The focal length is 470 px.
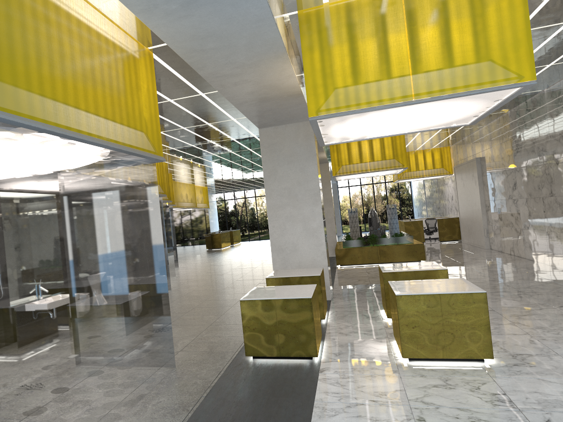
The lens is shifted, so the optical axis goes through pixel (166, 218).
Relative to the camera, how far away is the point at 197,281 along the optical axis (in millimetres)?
21265

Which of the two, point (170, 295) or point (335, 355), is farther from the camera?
point (170, 295)

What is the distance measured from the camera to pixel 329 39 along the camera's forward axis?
749 centimetres

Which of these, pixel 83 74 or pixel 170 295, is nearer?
pixel 83 74

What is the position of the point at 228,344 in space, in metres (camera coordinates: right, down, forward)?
(1.30, 2.69, 9.97)

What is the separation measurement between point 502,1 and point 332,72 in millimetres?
2405

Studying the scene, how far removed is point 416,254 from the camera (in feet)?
66.8

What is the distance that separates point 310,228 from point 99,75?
9.27 meters

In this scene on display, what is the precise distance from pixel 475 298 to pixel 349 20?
4.79 metres

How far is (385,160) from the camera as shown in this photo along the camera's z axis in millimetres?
20421

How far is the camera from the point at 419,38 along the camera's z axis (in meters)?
7.03

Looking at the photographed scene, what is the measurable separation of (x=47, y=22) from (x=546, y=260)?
742 inches

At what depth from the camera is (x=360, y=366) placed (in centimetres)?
783

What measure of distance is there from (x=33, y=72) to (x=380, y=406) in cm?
601

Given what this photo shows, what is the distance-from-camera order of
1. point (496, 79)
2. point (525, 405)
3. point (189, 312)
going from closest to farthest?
1. point (525, 405)
2. point (496, 79)
3. point (189, 312)

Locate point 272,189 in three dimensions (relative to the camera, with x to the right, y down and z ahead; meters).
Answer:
(3.24, -0.87, 14.40)

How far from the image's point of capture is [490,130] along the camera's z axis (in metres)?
21.2

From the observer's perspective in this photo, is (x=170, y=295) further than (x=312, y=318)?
Yes

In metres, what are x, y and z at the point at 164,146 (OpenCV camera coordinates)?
(-0.13, -2.94, 19.23)

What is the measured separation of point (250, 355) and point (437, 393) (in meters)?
3.09

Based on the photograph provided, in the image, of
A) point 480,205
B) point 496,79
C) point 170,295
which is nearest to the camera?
point 496,79

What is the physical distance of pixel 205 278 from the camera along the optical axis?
2198 centimetres

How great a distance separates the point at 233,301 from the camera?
1510 cm
